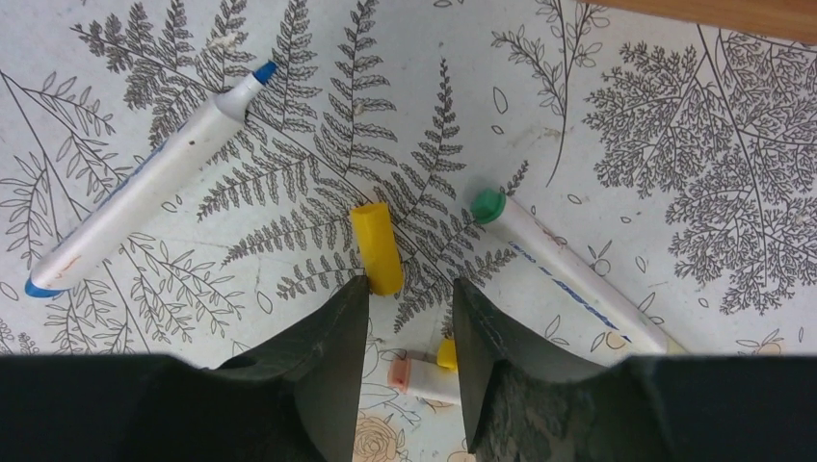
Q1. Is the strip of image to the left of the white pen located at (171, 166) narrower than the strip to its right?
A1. Yes

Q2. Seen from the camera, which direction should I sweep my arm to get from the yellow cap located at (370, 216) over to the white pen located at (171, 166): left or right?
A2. Left

